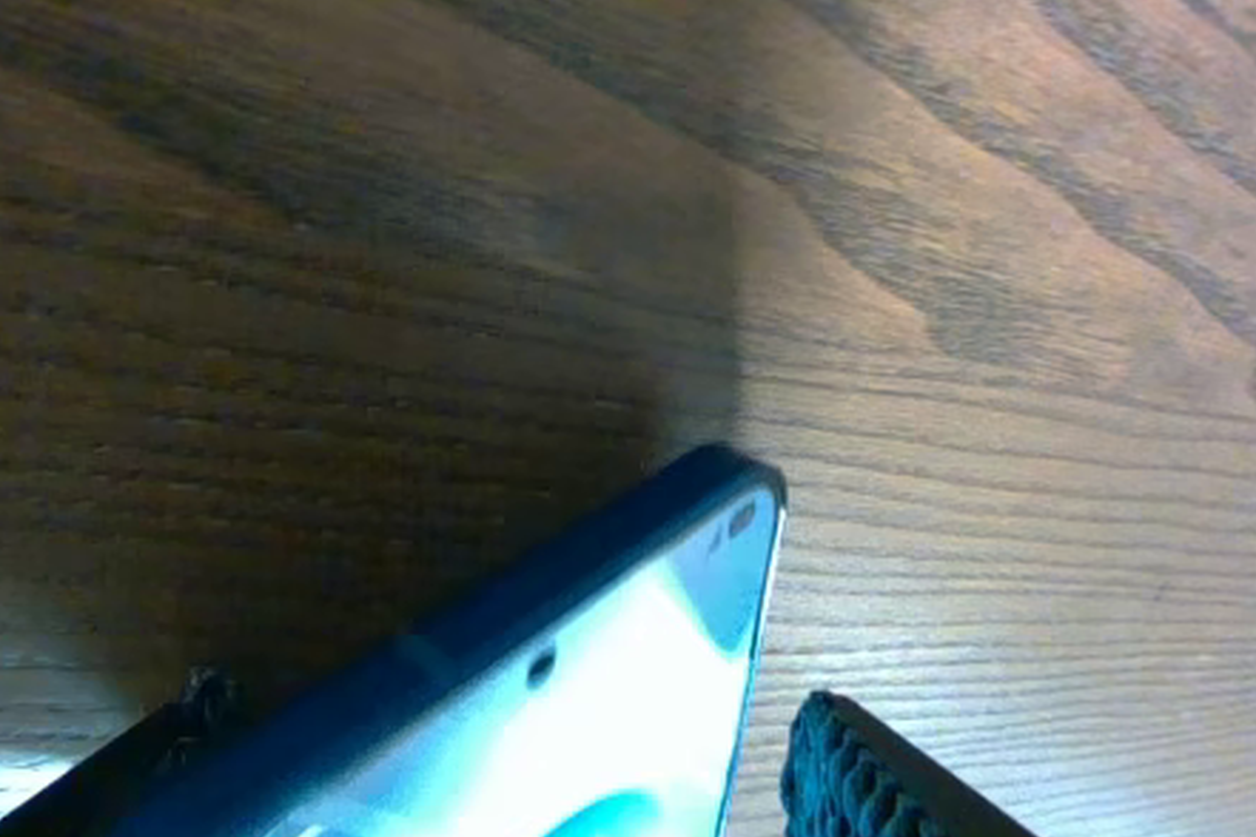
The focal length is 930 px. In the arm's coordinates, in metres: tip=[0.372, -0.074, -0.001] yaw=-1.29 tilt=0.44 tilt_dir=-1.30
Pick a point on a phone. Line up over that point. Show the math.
Phone: pixel (488, 787)
Where the gripper would land: (502, 746)
Gap right in the picture ≈ -0.006 m
Gap up in the picture ≈ 0.008 m, ignoring height (the point only appears below the landing spot because of the viewpoint)
Picture right, in the arm's axes = (cos(yaw), sin(yaw)) = (cos(-1.29), sin(-1.29)) = (0.277, -0.961)
Picture up, in the arm's axes = (-sin(yaw), cos(yaw)) = (0.961, 0.277)
Move = gap right * picture right + gap up * picture up = -0.006 * (0.277, -0.961) + 0.008 * (0.961, 0.277) = (0.006, 0.008) m
Goal = tip + move = (0.372, -0.074) + (0.006, 0.008) = (0.378, -0.066) m
Length of the move = sqrt(0.006^2 + 0.008^2) = 0.010 m
Lined up before moving (within 0.02 m)? 0.010 < 0.02, so yes
